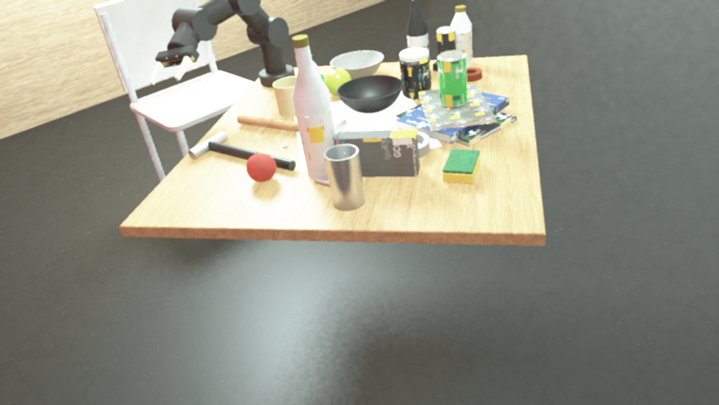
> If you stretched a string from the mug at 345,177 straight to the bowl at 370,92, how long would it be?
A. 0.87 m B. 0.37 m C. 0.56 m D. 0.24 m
C. 0.56 m
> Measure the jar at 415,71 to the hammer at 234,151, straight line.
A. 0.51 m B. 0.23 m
A. 0.51 m
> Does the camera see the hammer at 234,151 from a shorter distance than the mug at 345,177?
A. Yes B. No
B. No
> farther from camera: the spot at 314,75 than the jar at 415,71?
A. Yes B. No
B. No
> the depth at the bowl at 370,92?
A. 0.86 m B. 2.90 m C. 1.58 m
C. 1.58 m
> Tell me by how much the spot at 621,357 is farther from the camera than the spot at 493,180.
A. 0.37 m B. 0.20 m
A. 0.37 m
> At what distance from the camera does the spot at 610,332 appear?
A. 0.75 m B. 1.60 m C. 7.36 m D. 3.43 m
B. 1.60 m
